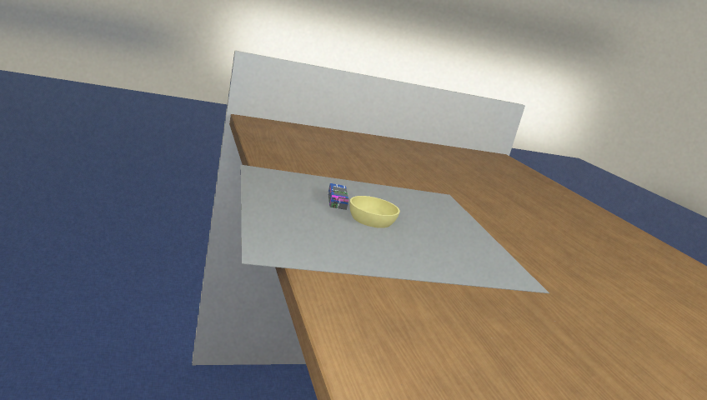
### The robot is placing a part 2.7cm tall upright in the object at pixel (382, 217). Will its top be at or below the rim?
Nope.

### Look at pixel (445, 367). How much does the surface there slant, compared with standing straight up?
Roughly 90 degrees.

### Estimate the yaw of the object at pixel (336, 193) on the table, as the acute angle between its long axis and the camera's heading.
Roughly 9 degrees.

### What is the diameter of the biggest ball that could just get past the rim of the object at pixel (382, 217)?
Roughly 7.6cm.

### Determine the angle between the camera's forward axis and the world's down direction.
Roughly 71 degrees.

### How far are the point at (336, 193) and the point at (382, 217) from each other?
Roughly 10.4cm.

